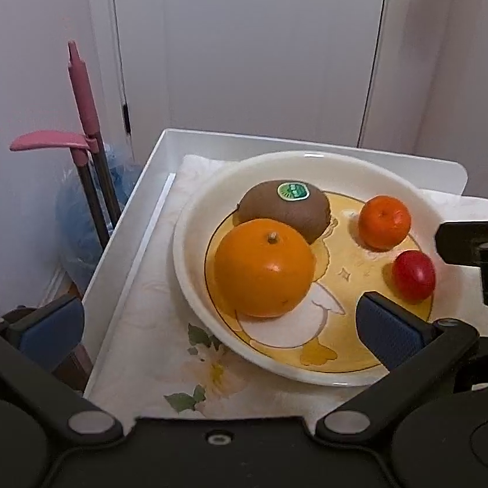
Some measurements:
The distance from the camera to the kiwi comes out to 11.2 inches.
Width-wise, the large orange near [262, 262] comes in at 2.3 inches.
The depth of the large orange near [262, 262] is 9.2 inches.
